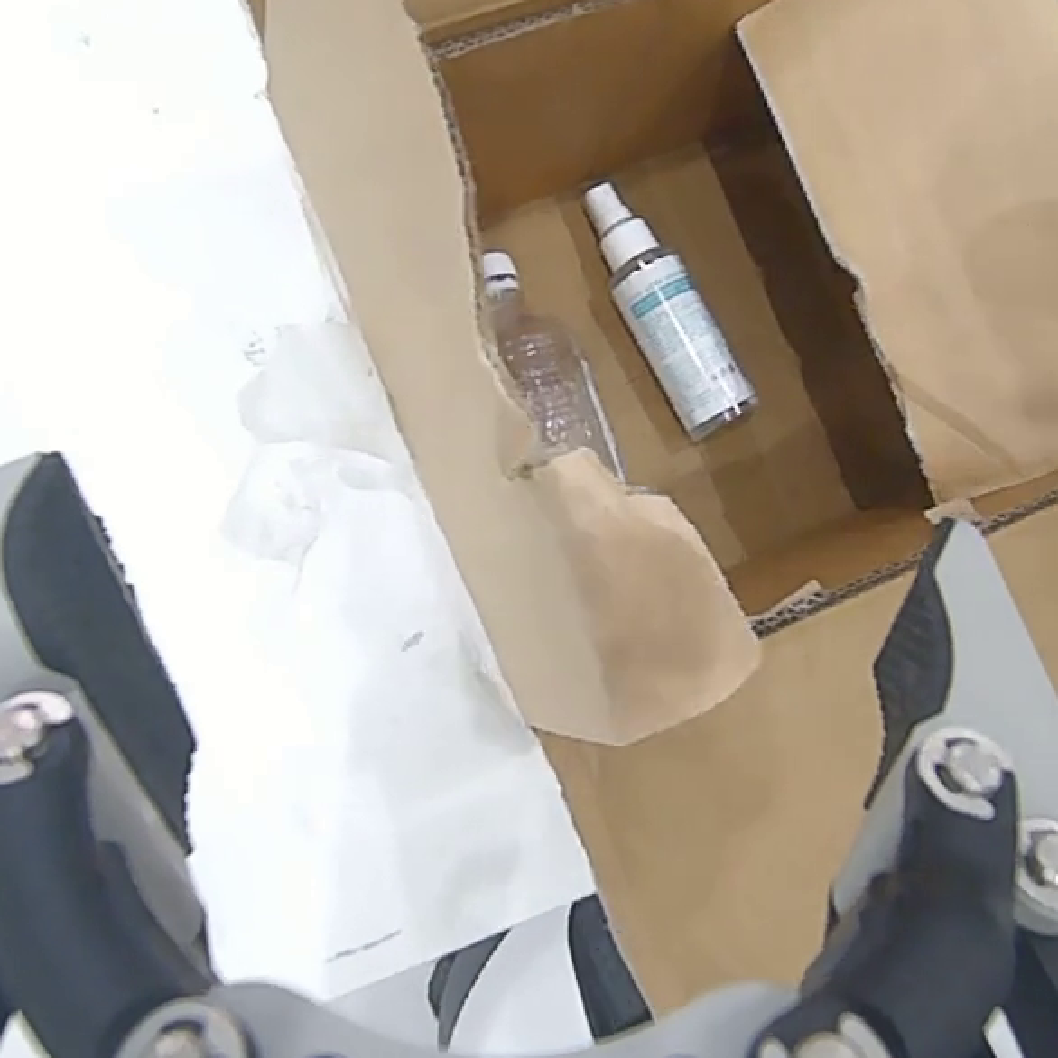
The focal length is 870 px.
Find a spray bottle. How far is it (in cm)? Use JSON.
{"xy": [668, 322], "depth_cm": 42.8}
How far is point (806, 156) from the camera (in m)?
0.36
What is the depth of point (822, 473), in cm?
45.9
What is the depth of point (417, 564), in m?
0.44
